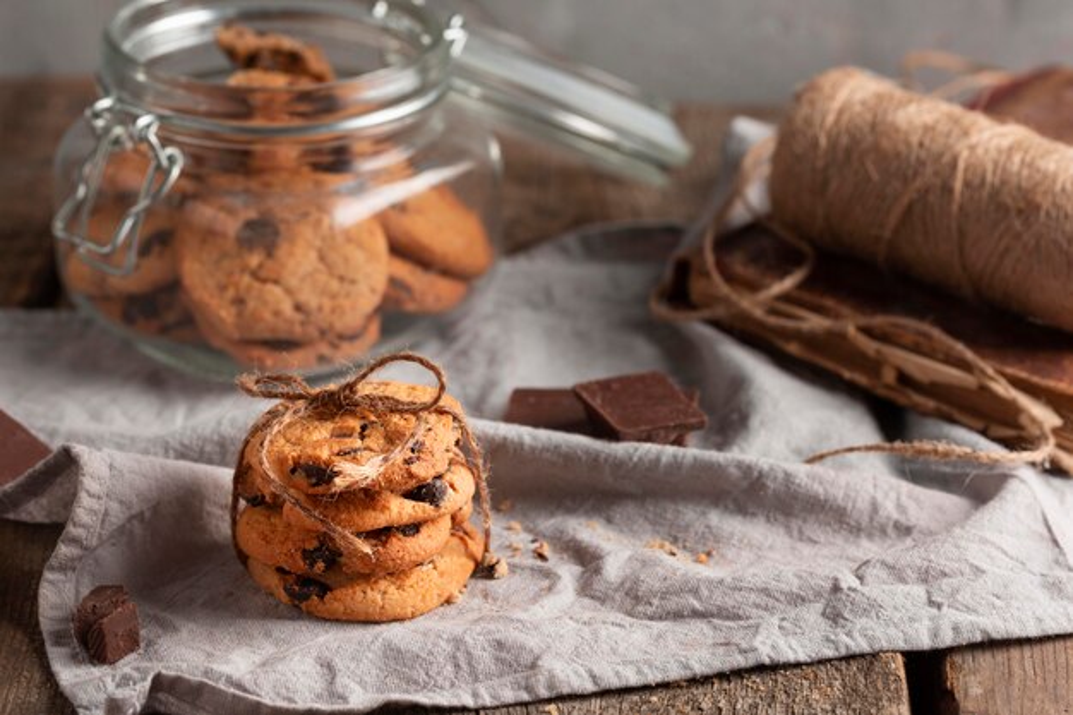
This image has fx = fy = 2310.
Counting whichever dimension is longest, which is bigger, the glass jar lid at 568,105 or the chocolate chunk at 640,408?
the glass jar lid
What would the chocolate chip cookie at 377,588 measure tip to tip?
~6.1 cm
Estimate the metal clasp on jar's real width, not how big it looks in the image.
~2.9 cm
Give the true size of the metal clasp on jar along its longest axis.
~5.4 cm
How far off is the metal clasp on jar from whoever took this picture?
~77.6 cm
